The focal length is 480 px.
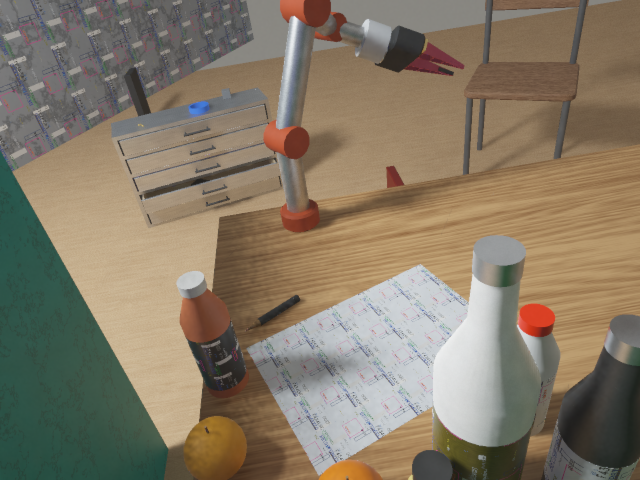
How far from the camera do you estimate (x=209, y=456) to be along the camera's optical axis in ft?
1.56

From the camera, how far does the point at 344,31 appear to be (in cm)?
94.6

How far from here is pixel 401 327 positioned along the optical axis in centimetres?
65.3

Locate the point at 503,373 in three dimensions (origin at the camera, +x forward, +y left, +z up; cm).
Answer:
(32.1, -12.2, -8.9)

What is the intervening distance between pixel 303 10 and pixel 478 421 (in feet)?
1.95

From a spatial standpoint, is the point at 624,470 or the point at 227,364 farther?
the point at 227,364

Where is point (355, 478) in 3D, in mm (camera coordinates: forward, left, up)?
(430, -32, -213)

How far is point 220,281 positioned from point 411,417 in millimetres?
383

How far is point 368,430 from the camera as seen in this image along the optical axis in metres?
0.54

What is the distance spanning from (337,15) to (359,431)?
0.76 meters

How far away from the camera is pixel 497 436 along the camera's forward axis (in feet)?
1.12

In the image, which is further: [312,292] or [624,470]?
[312,292]

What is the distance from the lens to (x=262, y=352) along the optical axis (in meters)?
0.65

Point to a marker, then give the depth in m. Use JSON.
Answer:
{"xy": [275, 312], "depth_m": 0.695}

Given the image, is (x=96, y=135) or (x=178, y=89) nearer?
(x=96, y=135)

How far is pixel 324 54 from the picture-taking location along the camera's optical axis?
4519mm

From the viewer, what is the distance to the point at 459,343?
1.101 ft

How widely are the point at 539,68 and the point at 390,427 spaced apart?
2125 millimetres
